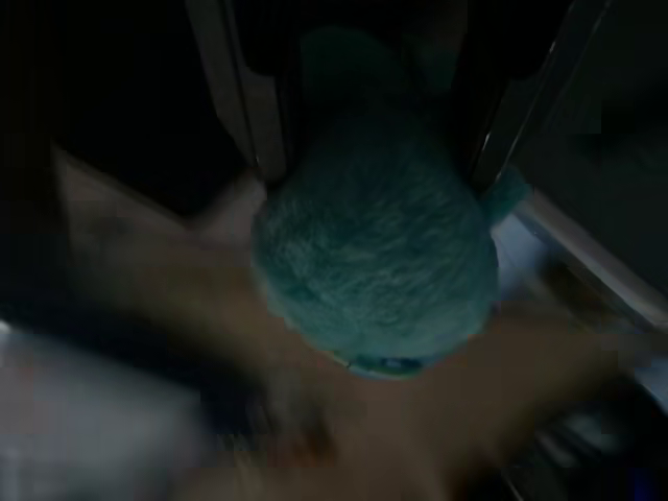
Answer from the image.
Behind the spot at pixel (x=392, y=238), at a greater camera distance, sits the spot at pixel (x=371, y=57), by 1 inch.
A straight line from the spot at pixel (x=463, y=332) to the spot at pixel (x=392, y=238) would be 1 inch long.
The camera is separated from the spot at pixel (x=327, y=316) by 3 inches.
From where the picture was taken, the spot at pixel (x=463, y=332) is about 4 inches away.
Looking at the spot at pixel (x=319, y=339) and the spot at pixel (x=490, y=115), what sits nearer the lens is the spot at pixel (x=490, y=115).
